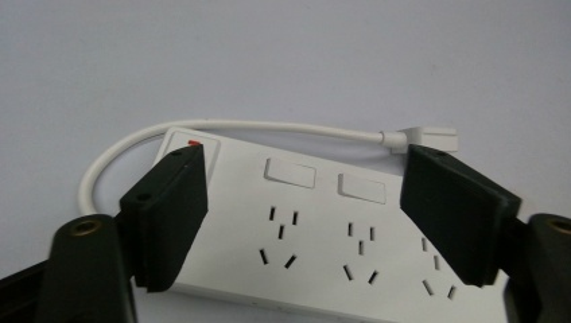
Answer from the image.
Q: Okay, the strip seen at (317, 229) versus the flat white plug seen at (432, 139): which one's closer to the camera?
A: That's the strip.
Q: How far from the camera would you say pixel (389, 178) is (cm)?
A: It's roughly 18.2cm from the lens.
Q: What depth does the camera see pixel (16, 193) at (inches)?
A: Around 6.4in.
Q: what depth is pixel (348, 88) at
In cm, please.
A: About 25.1cm from the camera.
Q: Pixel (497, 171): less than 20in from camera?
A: Yep
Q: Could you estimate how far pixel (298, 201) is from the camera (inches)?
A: Roughly 6.4in from the viewpoint.
